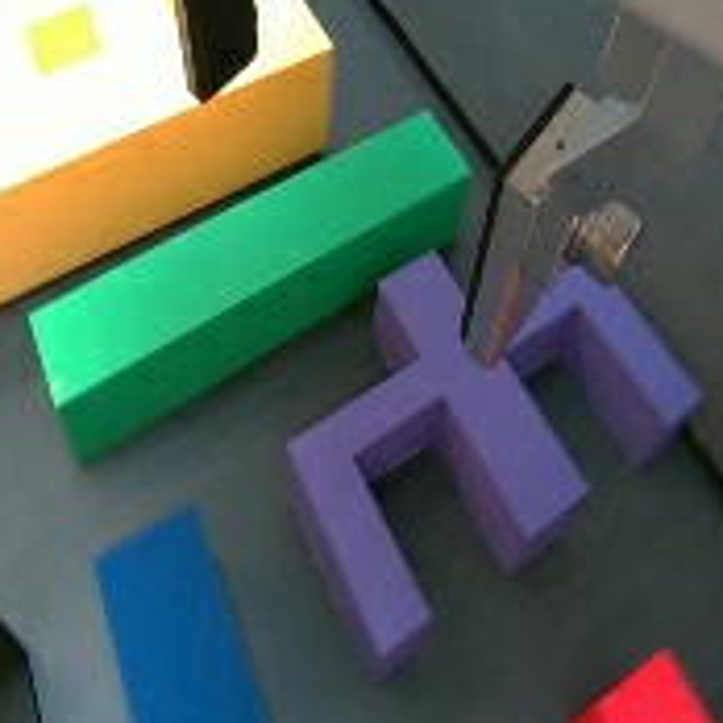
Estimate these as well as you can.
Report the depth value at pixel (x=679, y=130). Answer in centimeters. 10.0 cm
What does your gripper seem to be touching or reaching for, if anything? A finger reaches down to the branched purple block, though it isn't clear that I have a grip on it.
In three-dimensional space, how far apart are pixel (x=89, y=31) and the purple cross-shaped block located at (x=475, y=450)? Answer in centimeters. 23.4 cm
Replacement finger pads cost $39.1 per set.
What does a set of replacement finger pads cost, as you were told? $39.1 per set
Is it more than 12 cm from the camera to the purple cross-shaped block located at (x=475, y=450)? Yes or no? yes
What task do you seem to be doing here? I seem to be picking up or arranging coloured blocks on a dark surface.
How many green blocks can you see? I can see one green block.
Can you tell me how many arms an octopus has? An octopus has eight arms.
